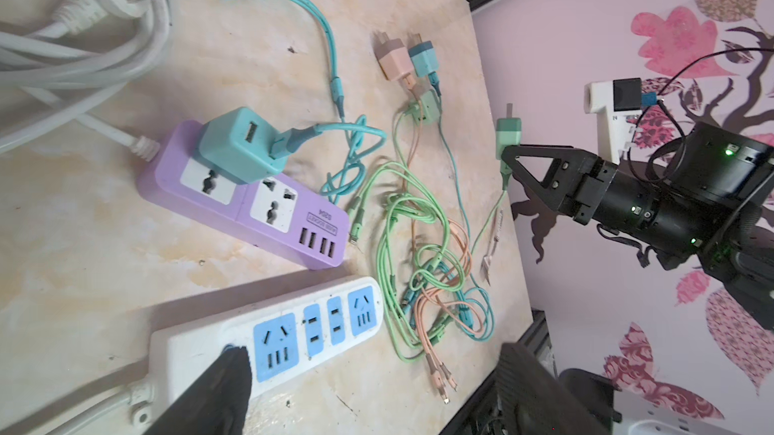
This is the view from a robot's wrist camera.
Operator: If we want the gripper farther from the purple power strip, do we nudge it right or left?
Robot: Right
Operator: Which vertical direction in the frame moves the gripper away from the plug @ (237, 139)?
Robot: Down
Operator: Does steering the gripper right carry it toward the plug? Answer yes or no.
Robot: No
